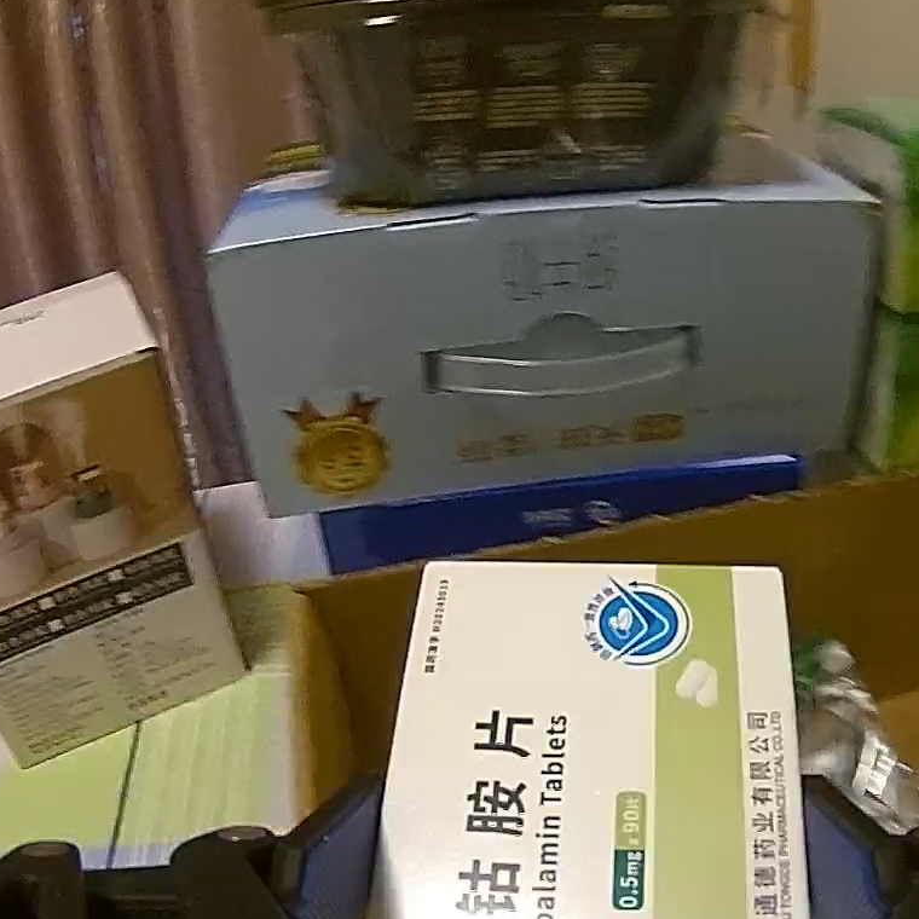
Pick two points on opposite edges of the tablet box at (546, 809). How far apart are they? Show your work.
Actual size ≈ 5.4 cm
Endpoints: (385, 806), (803, 815)
Apparent size = √((803 - 385)² + (815 - 806)²) = 418 px
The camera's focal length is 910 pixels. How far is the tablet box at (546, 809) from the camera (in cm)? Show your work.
Depth = focal length · actual size / apparent size = 910 · 5.4 / 418 = 11.8 cm
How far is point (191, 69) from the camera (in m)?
1.02
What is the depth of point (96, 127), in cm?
104.7
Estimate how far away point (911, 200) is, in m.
0.34
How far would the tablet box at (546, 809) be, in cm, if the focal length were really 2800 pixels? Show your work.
Depth = focal length · actual size / apparent size = 2800 · 5.4 / 418 = 36.2 cm
